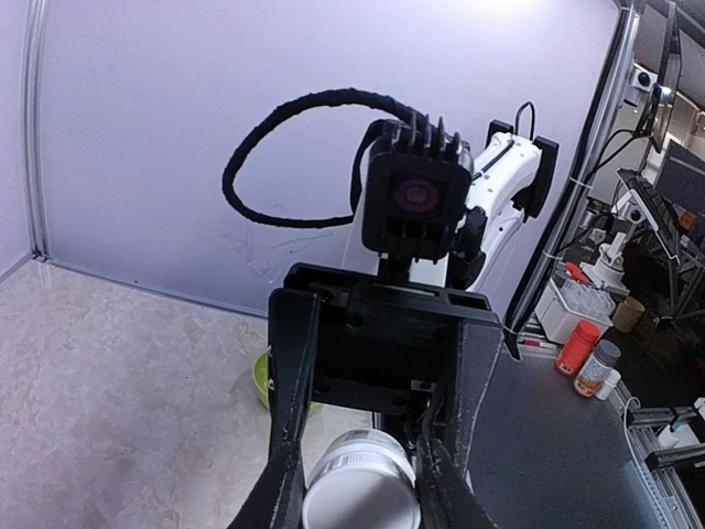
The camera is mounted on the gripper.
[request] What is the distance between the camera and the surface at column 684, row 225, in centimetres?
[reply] 270.7 cm
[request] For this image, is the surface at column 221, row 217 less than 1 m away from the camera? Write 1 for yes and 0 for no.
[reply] 1
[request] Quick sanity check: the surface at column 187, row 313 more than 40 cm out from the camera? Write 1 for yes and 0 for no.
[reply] 1
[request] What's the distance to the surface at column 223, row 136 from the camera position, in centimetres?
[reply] 59.0 cm
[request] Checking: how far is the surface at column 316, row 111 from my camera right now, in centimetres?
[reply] 57.4 cm
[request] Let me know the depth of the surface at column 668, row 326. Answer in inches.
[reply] 99.5 in
